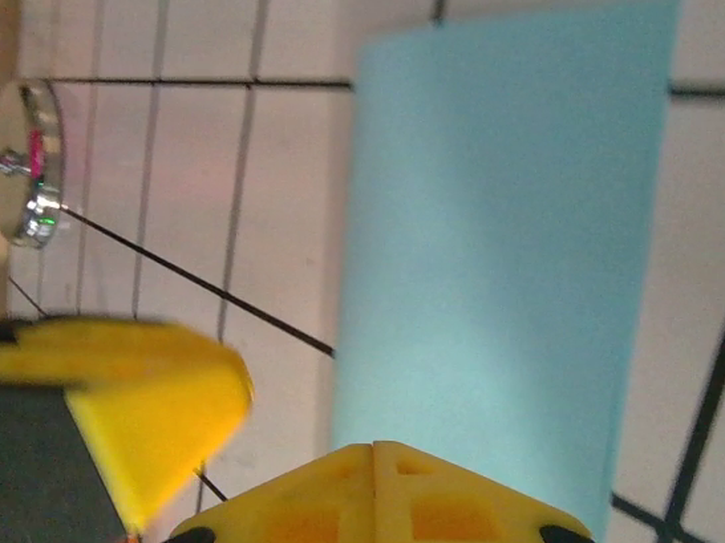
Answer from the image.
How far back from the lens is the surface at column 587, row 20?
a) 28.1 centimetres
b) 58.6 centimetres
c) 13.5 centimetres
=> c
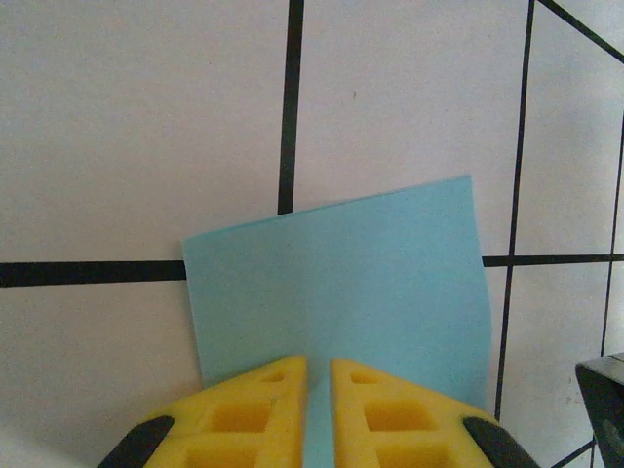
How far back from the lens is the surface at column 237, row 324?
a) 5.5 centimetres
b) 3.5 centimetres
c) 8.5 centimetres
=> c
